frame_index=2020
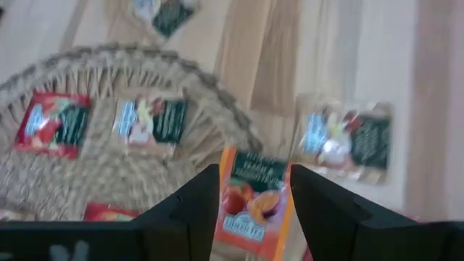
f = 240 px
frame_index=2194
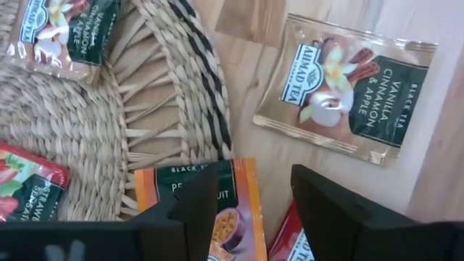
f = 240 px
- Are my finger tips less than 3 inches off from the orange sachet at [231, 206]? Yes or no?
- Yes
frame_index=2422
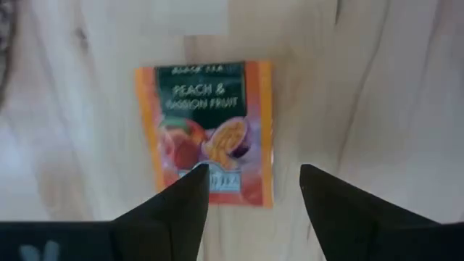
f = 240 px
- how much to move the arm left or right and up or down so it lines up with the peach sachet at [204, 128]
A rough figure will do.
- 1 inch to the left, 1 inch up
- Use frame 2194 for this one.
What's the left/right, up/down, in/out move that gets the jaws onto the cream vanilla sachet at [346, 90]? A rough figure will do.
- 2 inches to the right, 1 inch up, 1 inch forward
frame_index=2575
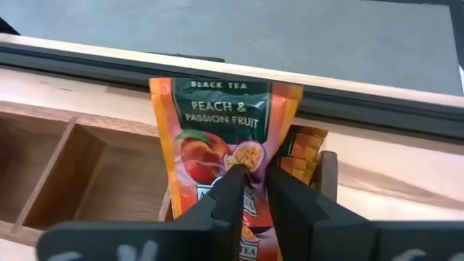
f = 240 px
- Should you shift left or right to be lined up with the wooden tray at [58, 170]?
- Left
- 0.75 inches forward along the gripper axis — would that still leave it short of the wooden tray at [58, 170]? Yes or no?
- Yes
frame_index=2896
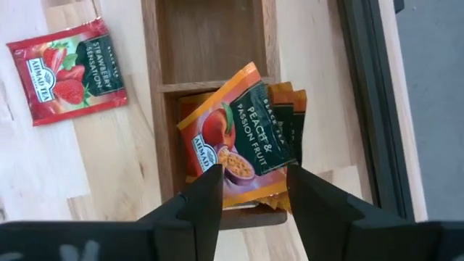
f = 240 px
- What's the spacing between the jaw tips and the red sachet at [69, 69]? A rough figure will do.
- 6 inches
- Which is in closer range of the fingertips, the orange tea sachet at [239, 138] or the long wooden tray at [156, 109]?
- The orange tea sachet
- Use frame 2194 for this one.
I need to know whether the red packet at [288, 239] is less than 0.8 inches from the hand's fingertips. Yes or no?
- No
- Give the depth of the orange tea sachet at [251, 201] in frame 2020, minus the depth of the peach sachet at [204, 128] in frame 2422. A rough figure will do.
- 3 inches
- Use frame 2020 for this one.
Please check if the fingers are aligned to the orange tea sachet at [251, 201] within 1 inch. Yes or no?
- No
